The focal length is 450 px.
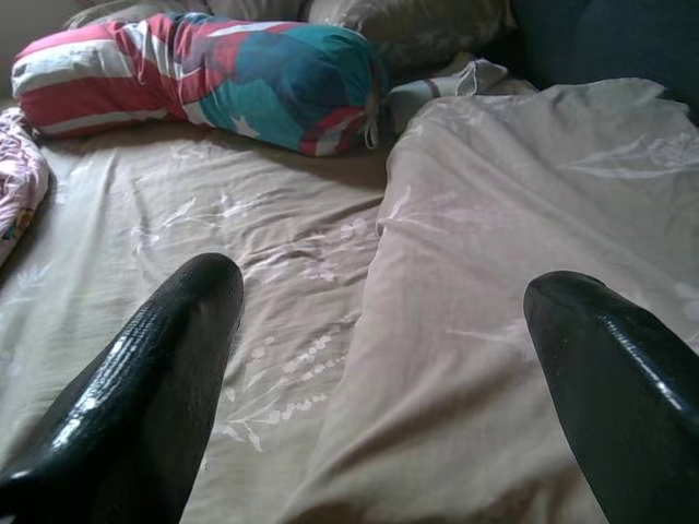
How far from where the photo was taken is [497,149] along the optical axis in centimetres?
52.0

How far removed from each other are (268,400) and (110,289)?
31.8 cm

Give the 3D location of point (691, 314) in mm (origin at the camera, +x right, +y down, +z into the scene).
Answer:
(247, 39, 312)

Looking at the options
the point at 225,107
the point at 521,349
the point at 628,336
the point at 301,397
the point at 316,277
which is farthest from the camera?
the point at 225,107

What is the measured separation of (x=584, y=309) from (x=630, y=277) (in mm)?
325

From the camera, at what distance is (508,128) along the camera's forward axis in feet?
1.795

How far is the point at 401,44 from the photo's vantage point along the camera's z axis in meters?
0.831

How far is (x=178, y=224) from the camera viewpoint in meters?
0.701

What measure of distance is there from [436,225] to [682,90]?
1.252 ft

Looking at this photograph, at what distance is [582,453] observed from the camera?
79 millimetres

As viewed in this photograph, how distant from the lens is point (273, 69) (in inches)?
26.41

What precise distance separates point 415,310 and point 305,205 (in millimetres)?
350

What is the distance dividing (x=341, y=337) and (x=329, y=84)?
383mm

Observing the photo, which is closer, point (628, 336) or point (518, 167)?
point (628, 336)

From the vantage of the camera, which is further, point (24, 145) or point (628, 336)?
point (24, 145)

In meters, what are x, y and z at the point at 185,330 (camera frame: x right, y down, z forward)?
(-0.027, 0.011, 0.070)

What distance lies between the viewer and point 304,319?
0.533 m

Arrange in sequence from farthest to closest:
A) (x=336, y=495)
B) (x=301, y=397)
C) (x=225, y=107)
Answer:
1. (x=225, y=107)
2. (x=301, y=397)
3. (x=336, y=495)

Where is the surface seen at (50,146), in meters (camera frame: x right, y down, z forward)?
(-0.650, -0.248, 0.940)

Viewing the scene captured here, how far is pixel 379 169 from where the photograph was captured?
27.84 inches

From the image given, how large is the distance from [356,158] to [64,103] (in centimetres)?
63.7

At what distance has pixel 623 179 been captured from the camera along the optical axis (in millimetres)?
436

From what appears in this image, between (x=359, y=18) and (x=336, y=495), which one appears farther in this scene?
(x=359, y=18)
